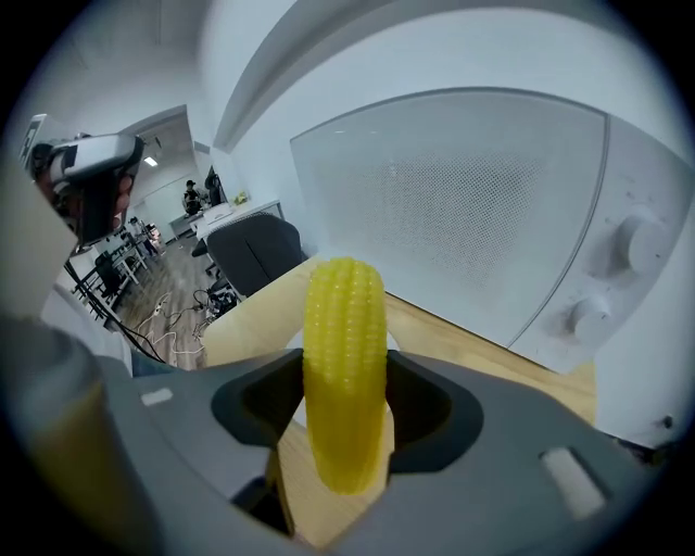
The distance from the camera to the corn cob at pixel (342, 368) is 74 millimeters.
Of the surface at (446, 172) and the surface at (305, 142), the one sitting further away is the surface at (305, 142).
Along the optical axis, the surface at (225, 193) lies beyond the surface at (454, 142) by 1634 millimeters.
Measured in 3D, the distance from the surface at (225, 193) to the corn cob at pixel (342, 368) is 2523 millimeters.
In camera coordinates, the surface at (275, 182) has a depth of 1025 millimeters.
In the depth comparison of the surface at (313, 194) and the surface at (476, 351), the closer one is the surface at (476, 351).
